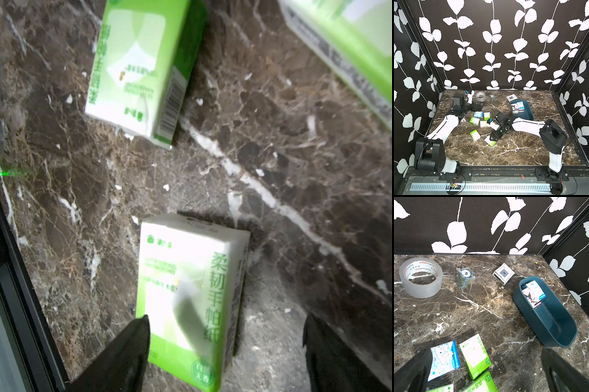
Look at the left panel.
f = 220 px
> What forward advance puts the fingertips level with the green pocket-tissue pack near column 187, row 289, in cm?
1.5
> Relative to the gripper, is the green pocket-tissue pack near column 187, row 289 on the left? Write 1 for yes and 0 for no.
1
